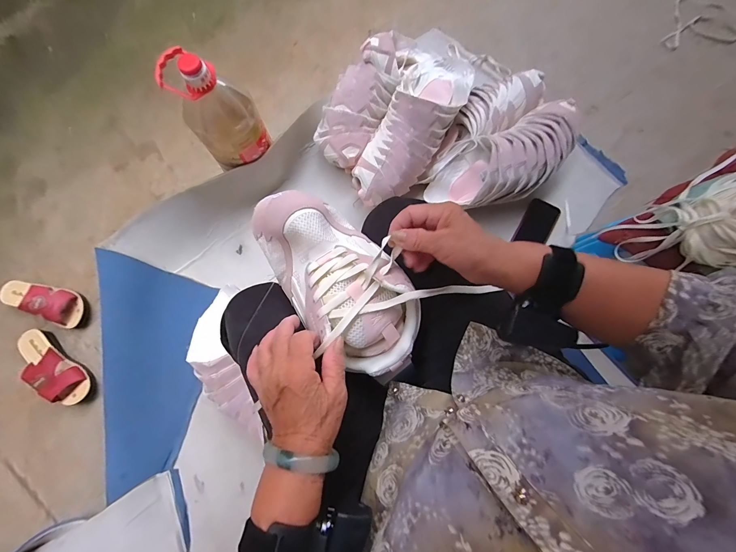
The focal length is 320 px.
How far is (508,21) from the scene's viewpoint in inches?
41.31

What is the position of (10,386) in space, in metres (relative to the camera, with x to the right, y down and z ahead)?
(-0.885, 0.274, 0.787)

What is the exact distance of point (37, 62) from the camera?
1.071 metres

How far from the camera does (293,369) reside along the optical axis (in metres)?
0.278

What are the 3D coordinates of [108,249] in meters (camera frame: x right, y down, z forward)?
(-0.629, -0.064, 0.771)

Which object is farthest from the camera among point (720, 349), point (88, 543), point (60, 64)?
point (60, 64)

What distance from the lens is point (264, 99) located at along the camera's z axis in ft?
3.255

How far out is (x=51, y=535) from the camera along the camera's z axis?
2.214 feet

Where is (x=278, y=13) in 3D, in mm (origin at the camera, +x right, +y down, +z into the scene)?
(-310, -908, 1099)

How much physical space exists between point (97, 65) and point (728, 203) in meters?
1.641

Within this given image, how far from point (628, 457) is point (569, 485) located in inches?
1.49

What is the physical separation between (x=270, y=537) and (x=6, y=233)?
1.192 m

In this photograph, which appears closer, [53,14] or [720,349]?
[720,349]

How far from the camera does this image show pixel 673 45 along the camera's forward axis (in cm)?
108.8

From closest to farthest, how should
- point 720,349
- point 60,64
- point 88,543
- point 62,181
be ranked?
point 720,349 → point 88,543 → point 62,181 → point 60,64

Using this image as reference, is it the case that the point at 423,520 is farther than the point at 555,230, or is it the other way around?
the point at 555,230

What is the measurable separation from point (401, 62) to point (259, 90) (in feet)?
1.592

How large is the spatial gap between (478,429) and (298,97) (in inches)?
44.00

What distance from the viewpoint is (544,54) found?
40.77 inches

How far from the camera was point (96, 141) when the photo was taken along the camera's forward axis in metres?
0.958

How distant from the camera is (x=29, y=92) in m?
1.036

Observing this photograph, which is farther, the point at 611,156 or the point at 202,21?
the point at 202,21

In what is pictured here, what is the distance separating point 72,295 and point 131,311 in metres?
0.212
